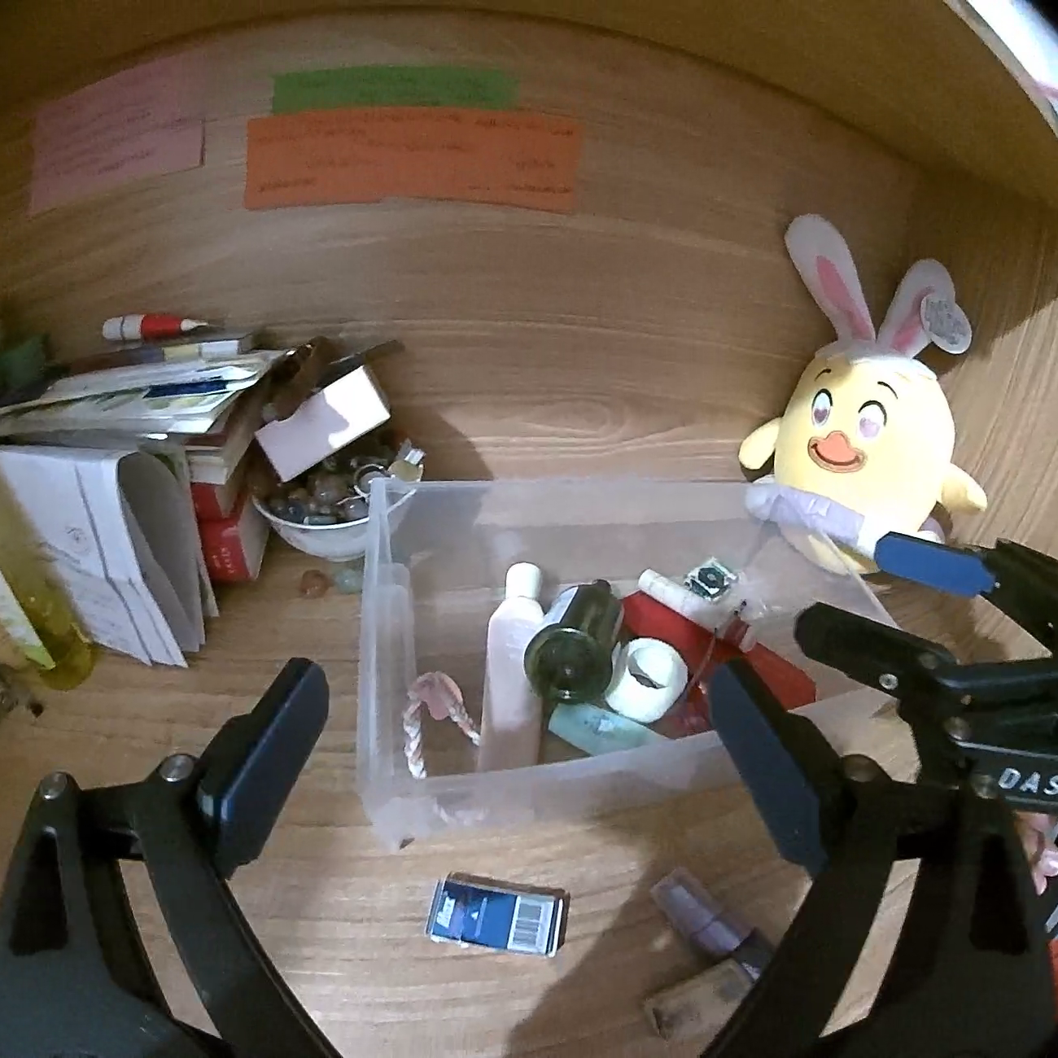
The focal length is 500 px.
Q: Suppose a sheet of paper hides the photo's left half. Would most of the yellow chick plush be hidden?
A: No
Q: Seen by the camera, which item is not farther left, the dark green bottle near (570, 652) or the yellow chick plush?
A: The yellow chick plush
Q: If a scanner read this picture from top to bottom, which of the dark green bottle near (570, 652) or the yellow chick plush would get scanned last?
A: The dark green bottle
